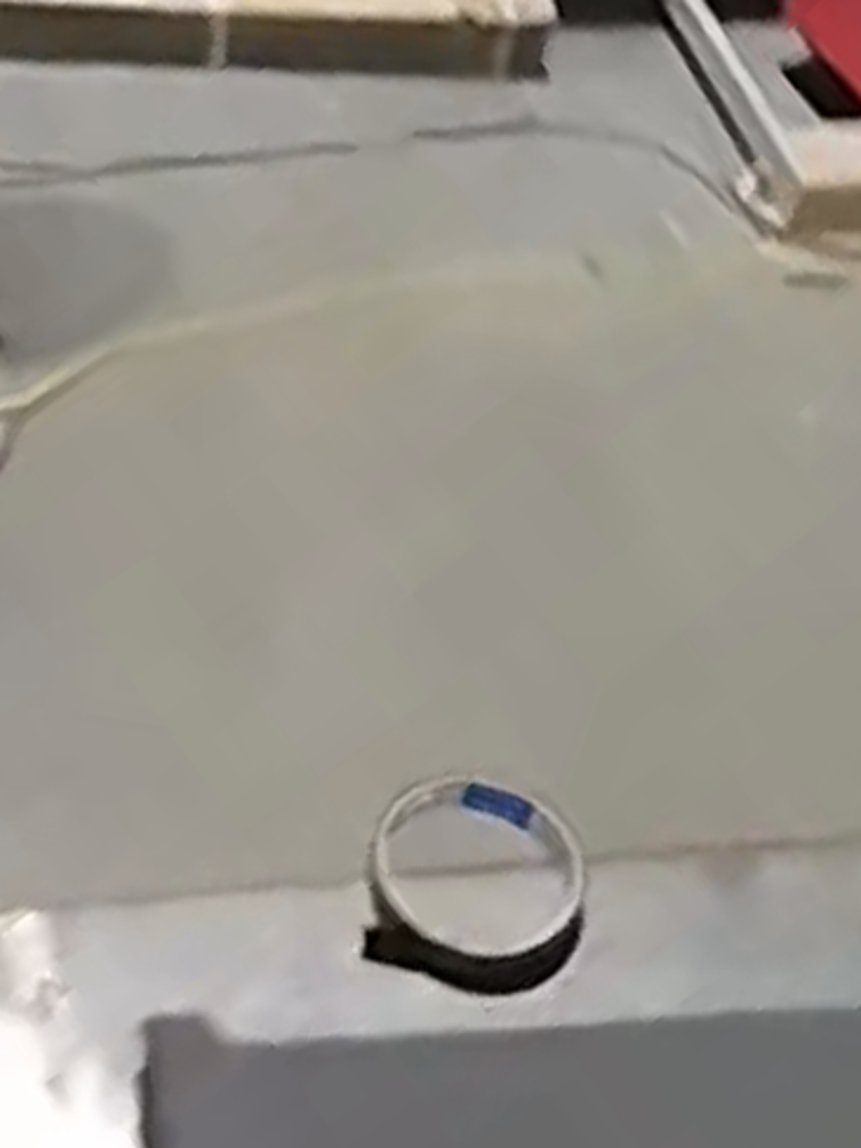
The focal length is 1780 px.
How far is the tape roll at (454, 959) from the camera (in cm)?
71.3
